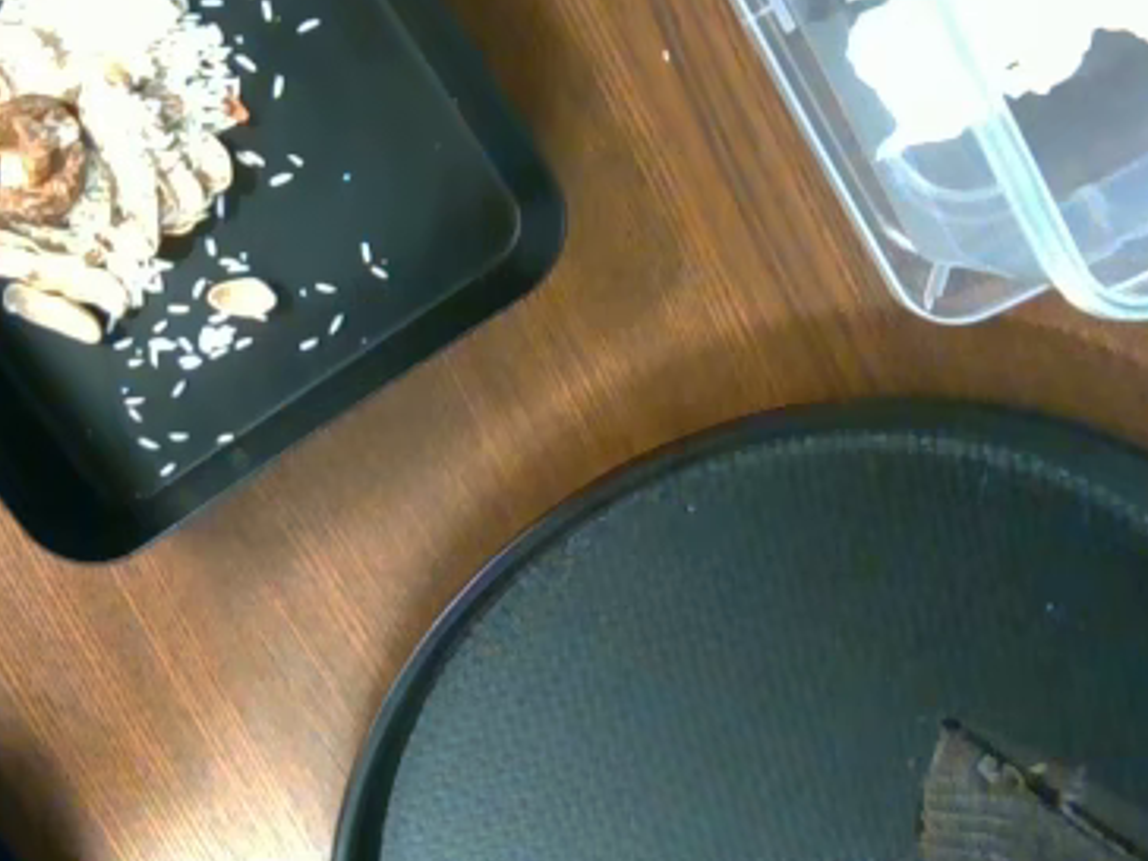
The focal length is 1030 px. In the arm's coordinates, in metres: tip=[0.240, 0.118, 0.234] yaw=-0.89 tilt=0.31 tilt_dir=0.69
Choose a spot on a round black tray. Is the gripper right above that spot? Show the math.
Round black tray: pixel (856, 572)
Going straight down, the gripper lands at: (432, 411)
Gap right in the picture ≈ 0.144 m
Gap up in the picture ≈ -0.052 m
Picture right, in the arm's axes = (cos(yaw), sin(yaw)) = (cos(-0.89), sin(-0.89)) = (0.629, -0.777)
Picture up, in the arm's axes = (-sin(yaw), cos(yaw)) = (0.777, 0.629)
Move = gap right · picture right + gap up · picture up = 0.144 · (0.629, -0.777) + (-0.052) · (0.777, 0.629) = (0.050, -0.145) m
New position = tip + move = (0.240, 0.118) + (0.050, -0.145) = (0.290, -0.027) m
Length of the move = √(0.050² + (-0.145)²) = 0.153 m
Lined up (within 0.02 m)? 0.153 ≥ 0.02, so no
